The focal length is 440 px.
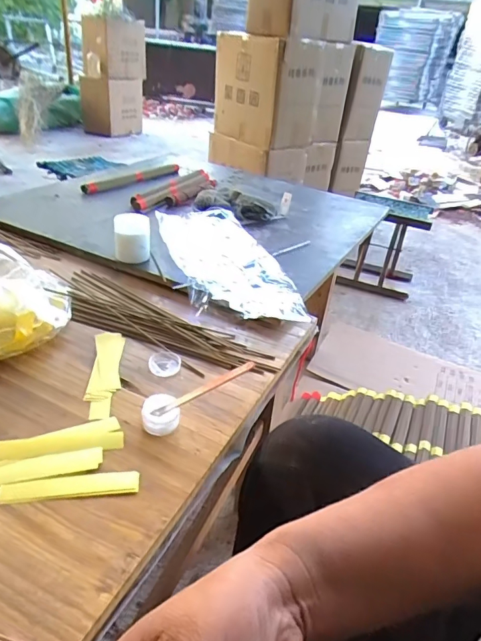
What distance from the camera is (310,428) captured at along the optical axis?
42.8cm

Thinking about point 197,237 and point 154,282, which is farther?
point 197,237

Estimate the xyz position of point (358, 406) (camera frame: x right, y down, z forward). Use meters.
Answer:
(0.262, 0.191, 0.984)

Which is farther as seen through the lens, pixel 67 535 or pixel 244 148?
pixel 244 148

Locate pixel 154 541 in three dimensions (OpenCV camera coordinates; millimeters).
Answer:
(-68, 174, 350)

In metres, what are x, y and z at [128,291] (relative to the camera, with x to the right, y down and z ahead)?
(-0.168, -0.044, 0.667)

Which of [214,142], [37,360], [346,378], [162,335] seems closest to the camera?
[37,360]

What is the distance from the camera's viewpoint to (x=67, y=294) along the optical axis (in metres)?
0.610

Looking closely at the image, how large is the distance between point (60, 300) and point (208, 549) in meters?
0.515

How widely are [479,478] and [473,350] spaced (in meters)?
1.252

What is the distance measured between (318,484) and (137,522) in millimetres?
155

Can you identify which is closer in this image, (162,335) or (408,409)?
(162,335)

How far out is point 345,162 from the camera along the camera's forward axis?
2203mm

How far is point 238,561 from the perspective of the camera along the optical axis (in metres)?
0.223

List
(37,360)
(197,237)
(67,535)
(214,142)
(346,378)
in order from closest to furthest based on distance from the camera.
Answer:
(67,535) → (37,360) → (197,237) → (346,378) → (214,142)

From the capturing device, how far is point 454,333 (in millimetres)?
1450

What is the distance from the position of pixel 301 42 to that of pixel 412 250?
100.6 cm

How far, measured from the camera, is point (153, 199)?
37.30 inches

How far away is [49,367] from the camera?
1.676ft

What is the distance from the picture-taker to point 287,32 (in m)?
1.838

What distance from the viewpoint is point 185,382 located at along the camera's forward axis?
512 millimetres

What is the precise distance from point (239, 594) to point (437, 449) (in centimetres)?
70.3

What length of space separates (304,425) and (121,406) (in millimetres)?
191
